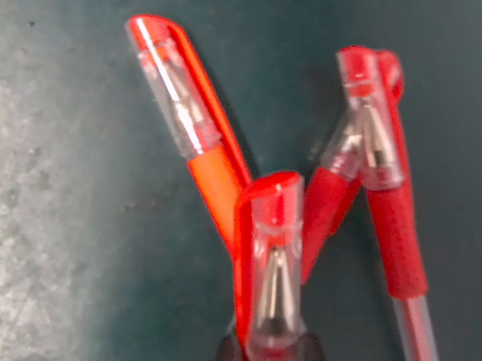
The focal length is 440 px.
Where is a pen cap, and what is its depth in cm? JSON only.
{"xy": [192, 126], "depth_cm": 11.6}
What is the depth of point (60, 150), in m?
0.113
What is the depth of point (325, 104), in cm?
13.2
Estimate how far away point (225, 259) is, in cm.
12.4
